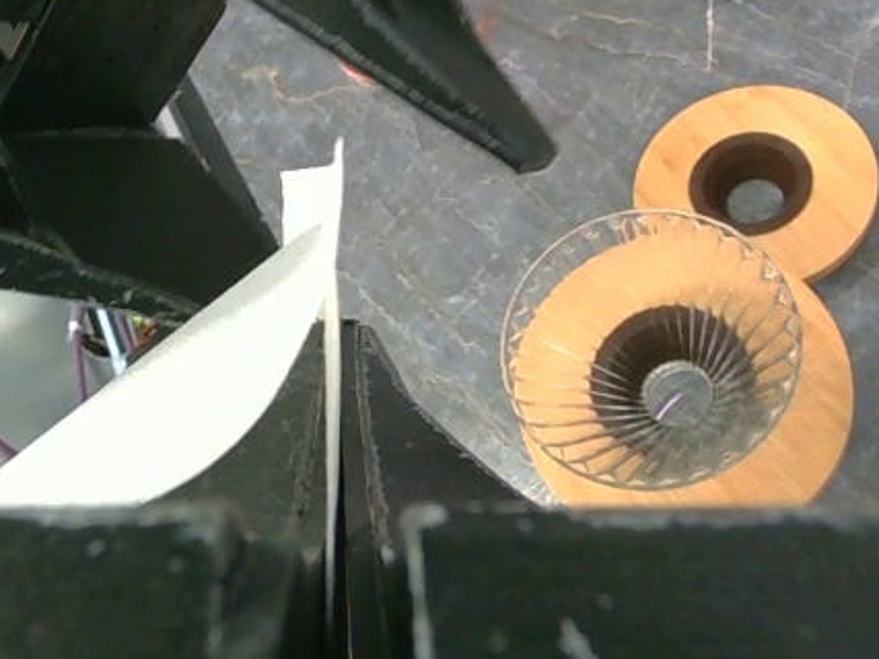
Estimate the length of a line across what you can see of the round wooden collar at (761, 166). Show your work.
True size ≈ 11.4 cm
Edge pixels: (667, 125), (870, 215)
Apparent size = √((870 - 667)² + (215 - 125)²) = 222 px
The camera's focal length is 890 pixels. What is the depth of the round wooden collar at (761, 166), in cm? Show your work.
Distance = focal length × true size / apparent size = 890 × 11.4 / 222 = 45.7 cm
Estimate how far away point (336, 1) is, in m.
0.14
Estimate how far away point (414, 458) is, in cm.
8.8
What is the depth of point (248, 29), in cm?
75.6
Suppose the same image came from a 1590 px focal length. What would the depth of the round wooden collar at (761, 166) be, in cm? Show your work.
Distance = focal length × true size / apparent size = 1590 × 11.4 / 222 = 81.6 cm
